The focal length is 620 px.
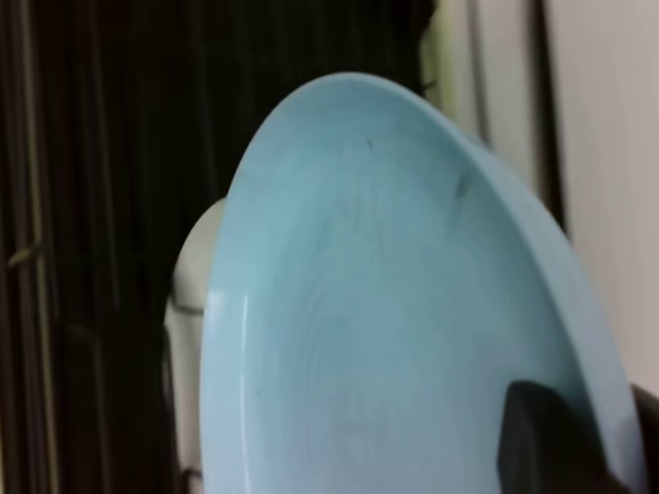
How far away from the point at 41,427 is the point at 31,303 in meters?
0.063

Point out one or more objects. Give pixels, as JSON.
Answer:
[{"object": "plate", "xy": [391, 310]}]

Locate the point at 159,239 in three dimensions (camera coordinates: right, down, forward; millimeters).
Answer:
(-91, -15, 359)

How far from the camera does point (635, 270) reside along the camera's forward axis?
14.24 inches

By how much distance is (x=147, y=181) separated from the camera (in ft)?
1.175

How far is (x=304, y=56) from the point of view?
0.418 m

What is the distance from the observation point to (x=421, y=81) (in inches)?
18.45

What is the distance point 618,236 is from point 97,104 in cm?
30.7

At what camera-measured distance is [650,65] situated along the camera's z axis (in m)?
0.348

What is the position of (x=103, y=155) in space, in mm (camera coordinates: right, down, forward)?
(-118, -60, 347)

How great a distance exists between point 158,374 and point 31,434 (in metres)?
0.069

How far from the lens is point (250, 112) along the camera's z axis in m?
0.395

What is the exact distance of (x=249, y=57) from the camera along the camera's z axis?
1.303ft

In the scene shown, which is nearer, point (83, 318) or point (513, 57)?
point (83, 318)

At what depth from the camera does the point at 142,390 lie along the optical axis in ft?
1.134

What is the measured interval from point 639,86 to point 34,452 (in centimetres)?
37.8
